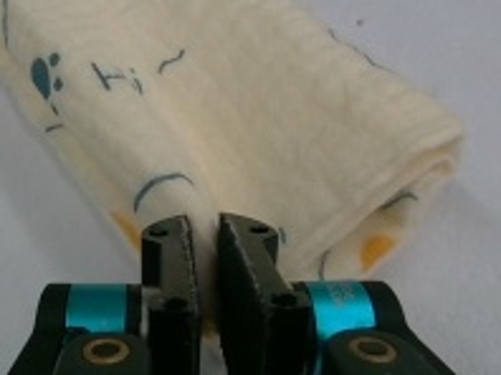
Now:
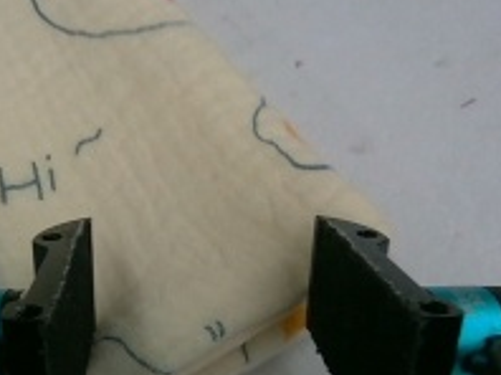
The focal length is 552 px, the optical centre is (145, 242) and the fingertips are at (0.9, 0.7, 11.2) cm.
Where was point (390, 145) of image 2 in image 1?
[463, 88]
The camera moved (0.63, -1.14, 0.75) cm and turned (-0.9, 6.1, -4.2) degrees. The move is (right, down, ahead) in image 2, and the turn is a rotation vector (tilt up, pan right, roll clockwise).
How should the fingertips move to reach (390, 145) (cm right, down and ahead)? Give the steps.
Same point in image 1: (463, 88)
Lens distortion: small
Without the rotation = (463, 88) rotated by (0.9, -6.1, 4.2) degrees = (400, 108)
Disparity in y = 108 - 145 = -37 px
Pixels from centre = 108 - 242 = -134 px
Depth = (focal length * move down - pixels from centre * move ahead) / disparity = (552 * (-1.14) - (-134) * 0.75) / (-37) = (-629.28 - (-100.5)) / (-37) = -528.78 / (-37) = 14.3 cm
Right of the camera = (x - centre x) * depth / focal length = (390 - 145) * 14.3 / 552 = 6.3 cm
Down from the camera = (y - centre y) * depth / focal length = (145 - 242) * 14.3 / 552 = -2.5 cm
From the fingertips = (right, down, depth) - fingertips = (6.3, -2.5, 14.3) - (0.9, 0.7, 11.2) = (5.4, -3.2, 3.1) cm
Between the fingers? no
